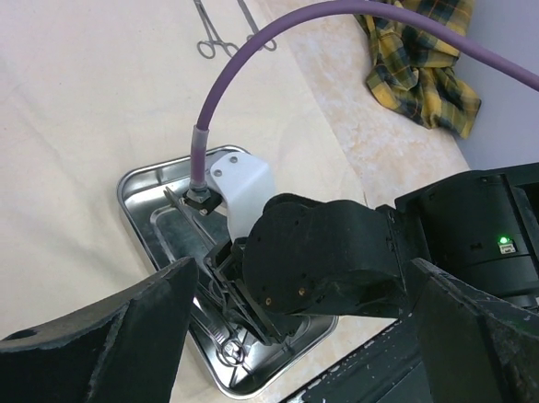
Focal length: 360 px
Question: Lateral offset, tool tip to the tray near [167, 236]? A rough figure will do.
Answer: 6 inches to the left

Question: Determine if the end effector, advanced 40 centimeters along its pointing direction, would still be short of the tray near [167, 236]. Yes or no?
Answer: no

